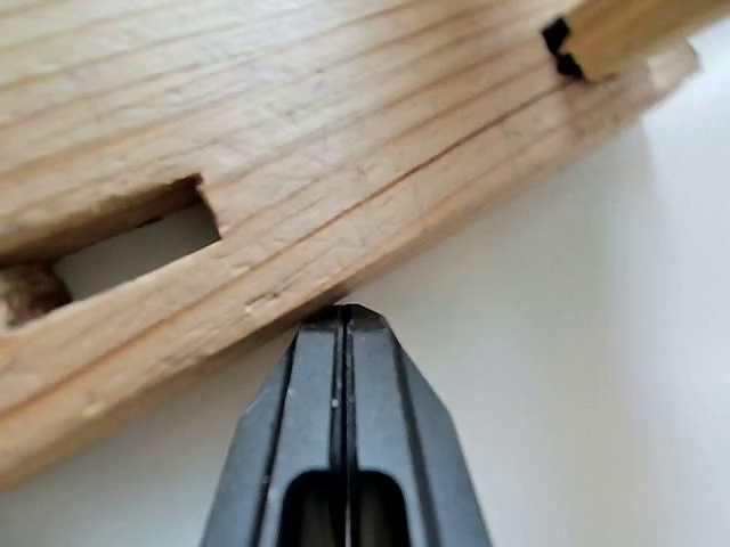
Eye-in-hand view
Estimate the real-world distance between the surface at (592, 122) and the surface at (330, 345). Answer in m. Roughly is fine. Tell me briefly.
Straight line: 0.10 m.
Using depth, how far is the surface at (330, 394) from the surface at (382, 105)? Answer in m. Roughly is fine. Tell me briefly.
roughly 0.07 m
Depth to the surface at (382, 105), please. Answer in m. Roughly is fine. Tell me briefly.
The surface at (382, 105) sits about 0.08 m away.
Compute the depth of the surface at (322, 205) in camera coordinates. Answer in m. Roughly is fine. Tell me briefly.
It's about 0.08 m away.
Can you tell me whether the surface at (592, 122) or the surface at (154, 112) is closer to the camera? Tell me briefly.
Pretty sure it's the surface at (154, 112).
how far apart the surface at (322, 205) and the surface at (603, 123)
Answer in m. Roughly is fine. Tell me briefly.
~0.09 m
